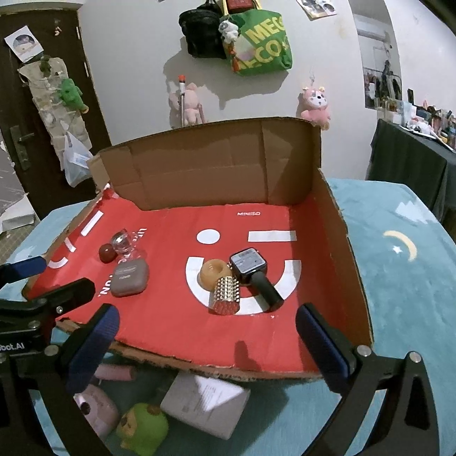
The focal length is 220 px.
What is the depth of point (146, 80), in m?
1.034
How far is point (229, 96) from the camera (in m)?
1.029
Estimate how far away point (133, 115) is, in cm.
122.8
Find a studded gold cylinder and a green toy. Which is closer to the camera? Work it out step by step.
Studded gold cylinder: at (226, 292), depth ≈ 19.6 cm
Green toy: at (146, 423), depth ≈ 10.9 cm
Compare the depths: 10.9 < 19.6
Closer to the camera: green toy
